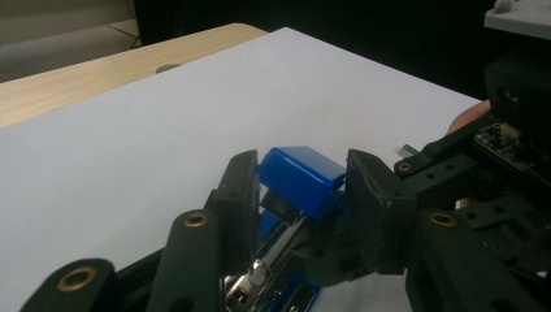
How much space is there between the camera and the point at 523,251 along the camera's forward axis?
8.6 cm

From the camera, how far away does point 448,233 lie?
6.1cm

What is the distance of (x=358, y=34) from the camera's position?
0.658 m

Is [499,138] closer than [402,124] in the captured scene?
Yes

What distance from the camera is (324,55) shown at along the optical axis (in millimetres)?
456

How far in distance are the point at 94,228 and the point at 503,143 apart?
8.51 inches

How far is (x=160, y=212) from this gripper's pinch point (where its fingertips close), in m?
0.112

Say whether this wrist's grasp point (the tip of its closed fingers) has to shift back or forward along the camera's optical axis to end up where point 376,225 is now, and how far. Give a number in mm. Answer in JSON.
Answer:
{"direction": "back", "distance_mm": 39}

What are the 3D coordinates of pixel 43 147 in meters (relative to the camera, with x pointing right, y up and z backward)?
(-0.168, 0.006, -0.202)

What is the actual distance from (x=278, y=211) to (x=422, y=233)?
0.166ft

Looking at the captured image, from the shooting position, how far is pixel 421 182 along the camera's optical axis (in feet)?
0.423

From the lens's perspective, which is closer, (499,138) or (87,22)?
(499,138)

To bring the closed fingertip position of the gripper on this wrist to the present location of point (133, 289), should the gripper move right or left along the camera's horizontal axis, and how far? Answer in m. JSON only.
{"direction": "left", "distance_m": 0.042}

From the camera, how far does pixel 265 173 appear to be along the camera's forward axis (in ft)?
0.322

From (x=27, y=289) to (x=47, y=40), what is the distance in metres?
1.492

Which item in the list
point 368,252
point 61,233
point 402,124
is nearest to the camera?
point 368,252

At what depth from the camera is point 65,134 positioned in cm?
21.6

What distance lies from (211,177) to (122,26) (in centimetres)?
161.8

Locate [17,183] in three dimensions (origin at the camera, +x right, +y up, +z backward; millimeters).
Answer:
(-163, -17, -177)

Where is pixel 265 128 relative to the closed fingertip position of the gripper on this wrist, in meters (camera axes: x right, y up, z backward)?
(-0.019, 0.035, -0.160)

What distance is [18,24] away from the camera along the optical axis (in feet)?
3.566

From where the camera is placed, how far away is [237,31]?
0.513 m

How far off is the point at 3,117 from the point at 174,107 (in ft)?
0.474

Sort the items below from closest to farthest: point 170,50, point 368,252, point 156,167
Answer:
point 368,252 → point 156,167 → point 170,50

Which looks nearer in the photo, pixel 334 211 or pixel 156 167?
pixel 334 211

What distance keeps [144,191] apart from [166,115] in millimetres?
92

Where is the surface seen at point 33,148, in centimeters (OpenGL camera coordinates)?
(-17.3, 0.5, -20.0)
